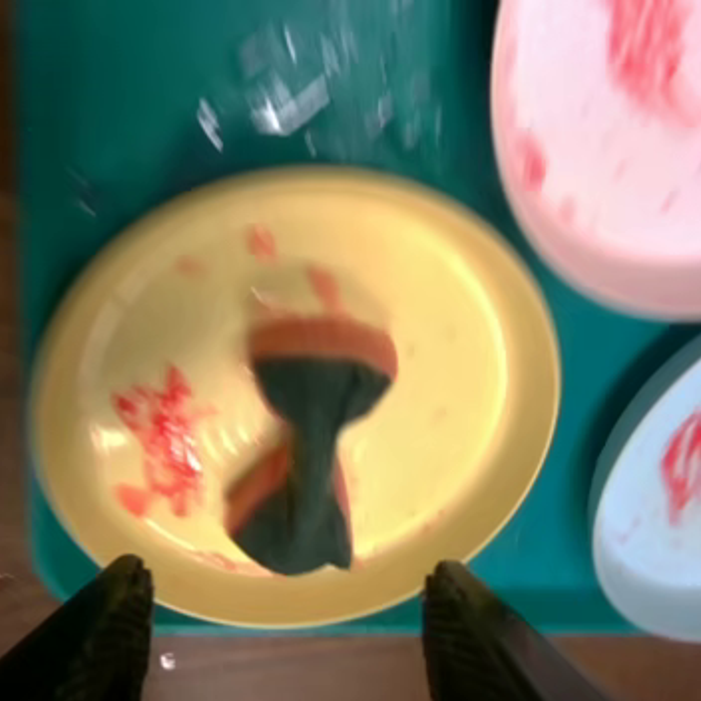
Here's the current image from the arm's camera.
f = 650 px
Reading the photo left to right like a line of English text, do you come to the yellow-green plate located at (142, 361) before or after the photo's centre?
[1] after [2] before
[2] before
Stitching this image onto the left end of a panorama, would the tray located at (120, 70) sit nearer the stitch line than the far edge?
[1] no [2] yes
[1] no
